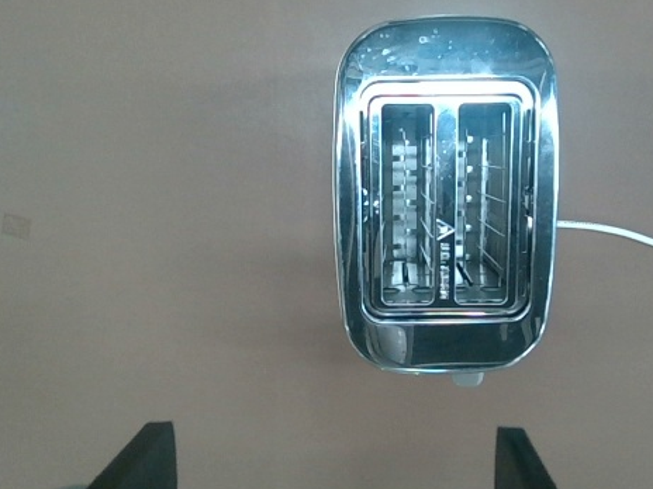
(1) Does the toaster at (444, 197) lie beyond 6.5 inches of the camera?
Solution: yep
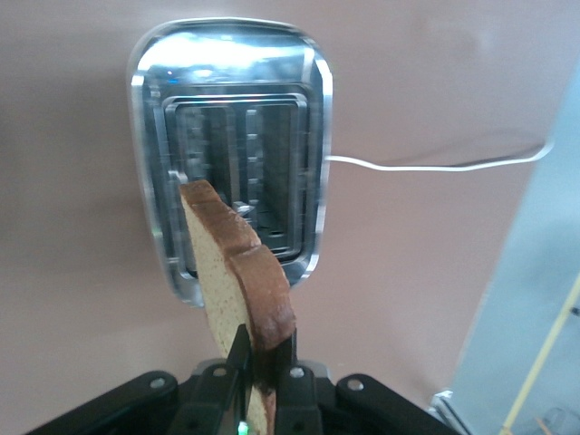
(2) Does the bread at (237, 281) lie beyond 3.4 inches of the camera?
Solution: yep
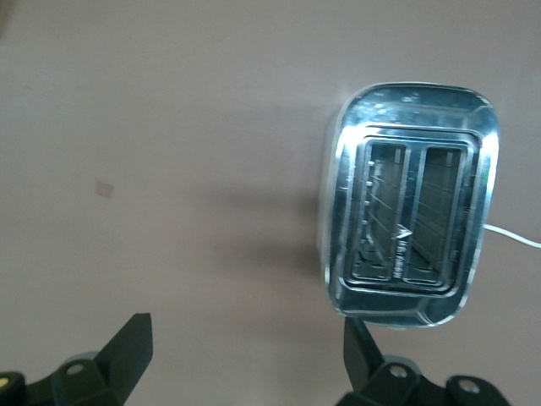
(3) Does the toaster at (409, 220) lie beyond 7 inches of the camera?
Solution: yep
